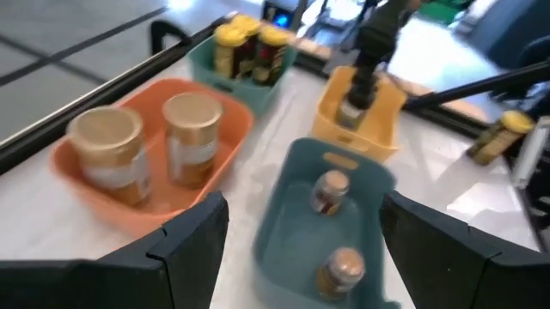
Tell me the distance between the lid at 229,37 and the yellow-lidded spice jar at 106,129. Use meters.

0.269m

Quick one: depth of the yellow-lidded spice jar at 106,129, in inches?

10.1in

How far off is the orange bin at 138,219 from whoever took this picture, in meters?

0.245m

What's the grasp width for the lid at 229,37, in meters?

0.051m

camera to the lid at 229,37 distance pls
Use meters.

0.449m

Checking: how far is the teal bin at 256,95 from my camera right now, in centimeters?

42.8cm

